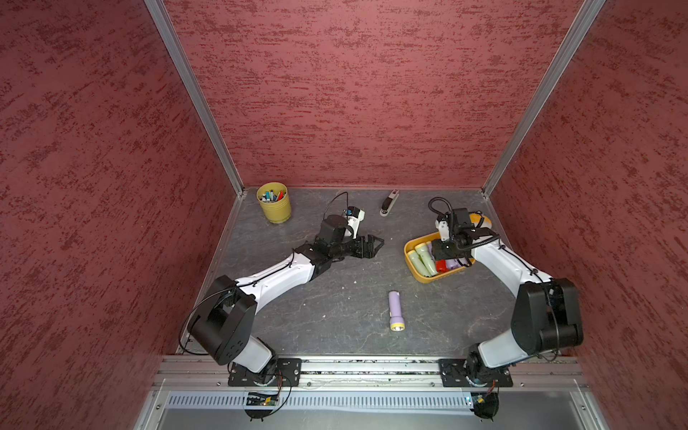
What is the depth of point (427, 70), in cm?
84.5
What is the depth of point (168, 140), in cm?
78.9
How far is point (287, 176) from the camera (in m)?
1.22
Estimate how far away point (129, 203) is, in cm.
65.2
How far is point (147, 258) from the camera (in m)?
0.71
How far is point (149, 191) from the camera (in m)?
0.72
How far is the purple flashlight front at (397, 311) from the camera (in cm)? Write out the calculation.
Opposite edges: (397, 291), (397, 331)
Physical size: about 12.4 cm
Size in the image = 331 - 291 = 40 px
Focal length: about 260 px
Distance = focal length * physical size / size in the image = 260 * 12.4 / 40 = 80.6 cm
